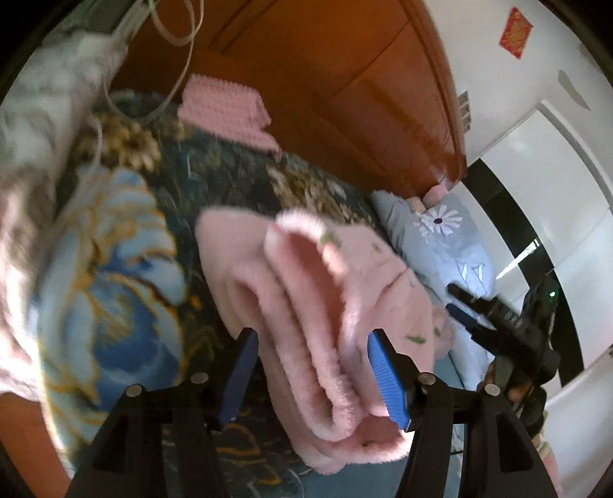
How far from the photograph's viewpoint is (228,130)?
320 mm

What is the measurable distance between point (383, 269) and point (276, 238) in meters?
0.167

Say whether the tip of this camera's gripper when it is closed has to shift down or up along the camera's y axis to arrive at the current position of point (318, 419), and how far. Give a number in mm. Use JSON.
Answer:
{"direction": "down", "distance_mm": 44}

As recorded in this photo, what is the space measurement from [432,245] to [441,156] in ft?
1.554

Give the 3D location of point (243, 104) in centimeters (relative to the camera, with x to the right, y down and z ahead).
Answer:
(-11.9, -29.5, 33.5)

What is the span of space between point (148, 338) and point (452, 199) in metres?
1.255

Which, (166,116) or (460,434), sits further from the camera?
(460,434)

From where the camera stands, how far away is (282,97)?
388 millimetres

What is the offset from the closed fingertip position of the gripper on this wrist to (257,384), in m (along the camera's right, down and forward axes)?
(-0.038, 0.051, 0.026)

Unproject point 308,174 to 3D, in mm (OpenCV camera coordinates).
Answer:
(-2, -225, 525)

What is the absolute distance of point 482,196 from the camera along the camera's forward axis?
1.403 meters

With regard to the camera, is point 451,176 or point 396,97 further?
point 451,176

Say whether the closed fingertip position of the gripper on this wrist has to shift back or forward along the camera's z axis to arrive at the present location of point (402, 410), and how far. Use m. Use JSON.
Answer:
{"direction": "back", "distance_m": 0.064}

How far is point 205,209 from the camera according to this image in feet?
0.702

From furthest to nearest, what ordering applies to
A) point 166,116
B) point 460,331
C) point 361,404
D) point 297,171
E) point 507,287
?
1. point 507,287
2. point 460,331
3. point 297,171
4. point 166,116
5. point 361,404

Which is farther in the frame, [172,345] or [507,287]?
[507,287]

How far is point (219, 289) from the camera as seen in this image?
146 mm

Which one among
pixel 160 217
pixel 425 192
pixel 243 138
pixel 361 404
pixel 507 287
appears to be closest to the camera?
pixel 361 404

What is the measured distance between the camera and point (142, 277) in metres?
0.132

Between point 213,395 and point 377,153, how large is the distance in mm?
791

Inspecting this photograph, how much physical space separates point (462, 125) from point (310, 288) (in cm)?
118.0

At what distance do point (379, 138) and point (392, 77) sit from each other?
215 mm

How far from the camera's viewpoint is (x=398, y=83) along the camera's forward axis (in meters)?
0.444

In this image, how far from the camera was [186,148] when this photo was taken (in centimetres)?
23.3

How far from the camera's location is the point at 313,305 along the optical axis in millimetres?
122

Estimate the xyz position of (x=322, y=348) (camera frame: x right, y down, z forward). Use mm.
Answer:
(6, 39, 114)

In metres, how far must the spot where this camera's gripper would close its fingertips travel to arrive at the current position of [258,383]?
0.069
